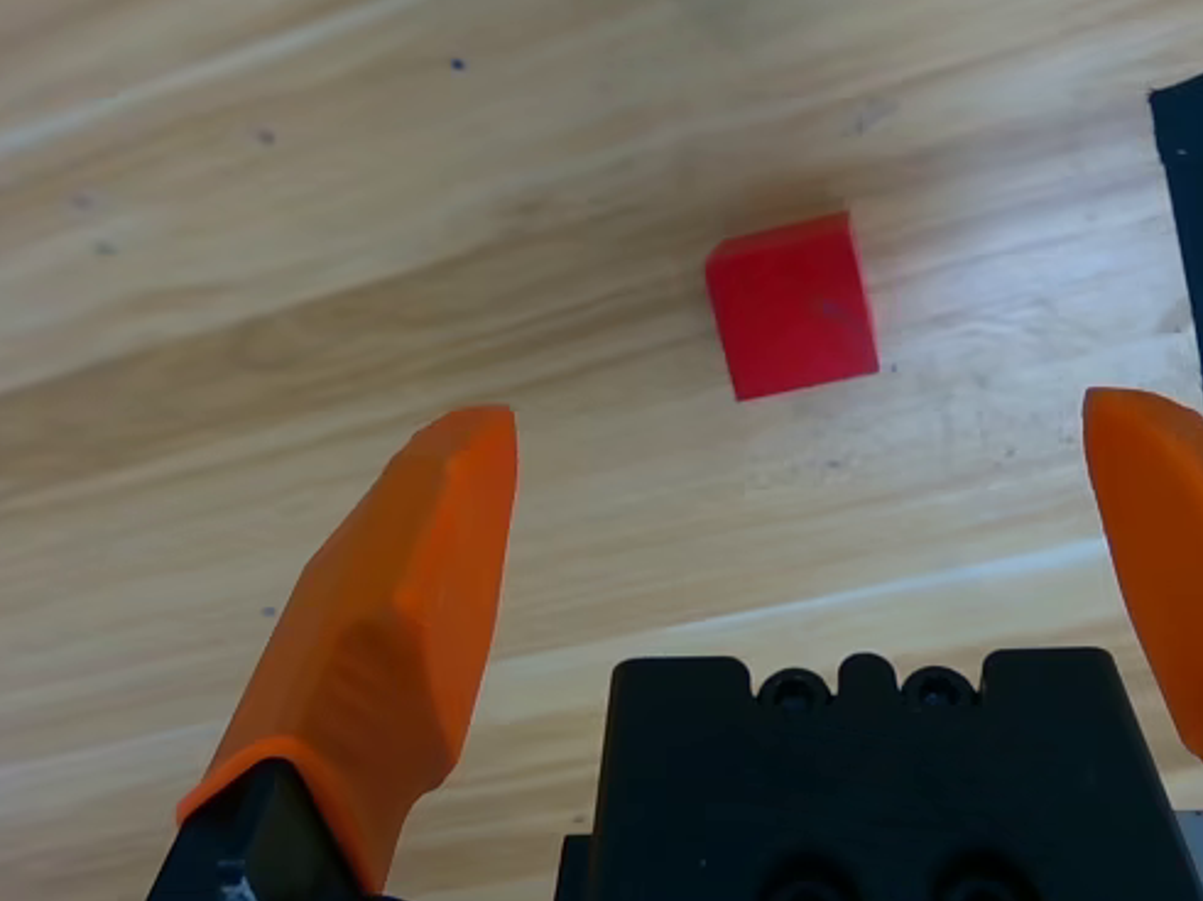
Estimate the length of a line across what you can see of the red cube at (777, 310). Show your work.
Physical span ~ 4.0 cm
Edges: (717, 325), (865, 290)
Span in the image = sqrt((865 - 717)**2 + (325 - 290)**2) = 152 px
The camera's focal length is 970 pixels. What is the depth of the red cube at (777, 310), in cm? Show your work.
Depth = focal length * physical span / span in the image = 970 * 4.0 / 152 = 25.5 cm
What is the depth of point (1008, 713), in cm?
7.5
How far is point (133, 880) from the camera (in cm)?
39.0
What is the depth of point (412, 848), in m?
0.370
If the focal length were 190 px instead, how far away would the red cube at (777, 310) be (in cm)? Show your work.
Depth = focal length * physical span / span in the image = 190 * 4.0 / 152 = 5.0 cm
